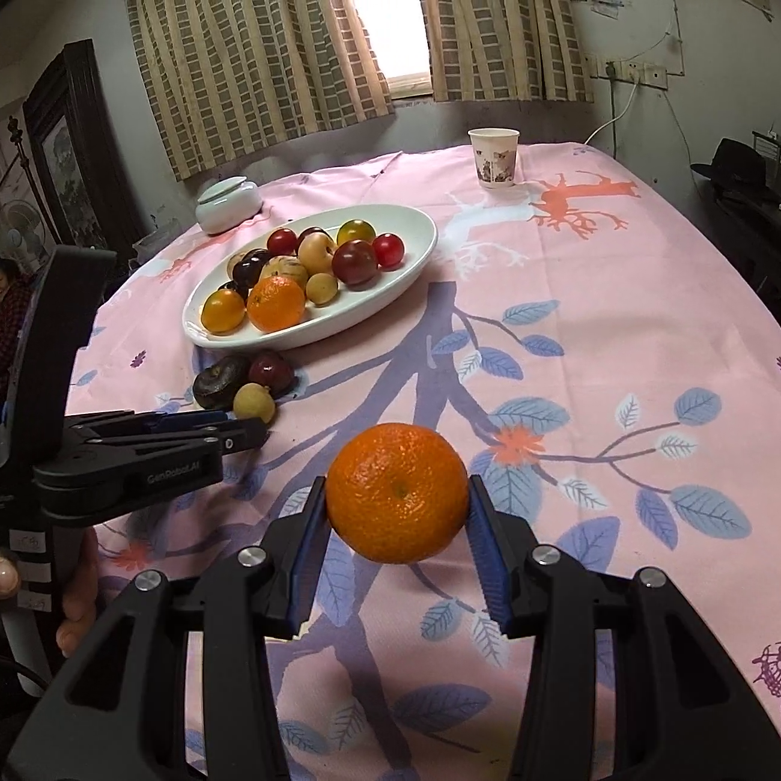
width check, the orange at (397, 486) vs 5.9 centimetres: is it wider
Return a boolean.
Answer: false
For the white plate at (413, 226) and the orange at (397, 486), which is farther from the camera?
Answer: white plate
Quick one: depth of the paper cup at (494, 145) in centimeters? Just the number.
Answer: 40.2
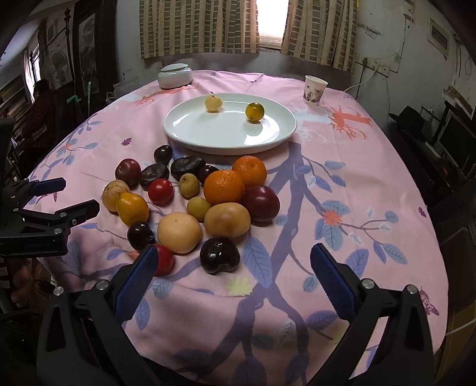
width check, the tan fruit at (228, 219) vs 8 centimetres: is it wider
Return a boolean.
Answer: false
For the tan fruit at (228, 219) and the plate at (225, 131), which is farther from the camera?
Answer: plate
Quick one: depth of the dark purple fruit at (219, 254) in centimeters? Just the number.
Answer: 15.3
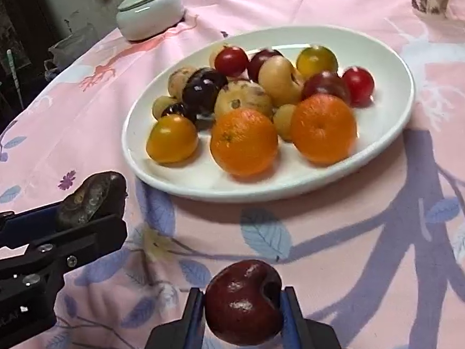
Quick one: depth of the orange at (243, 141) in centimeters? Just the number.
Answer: 20.7
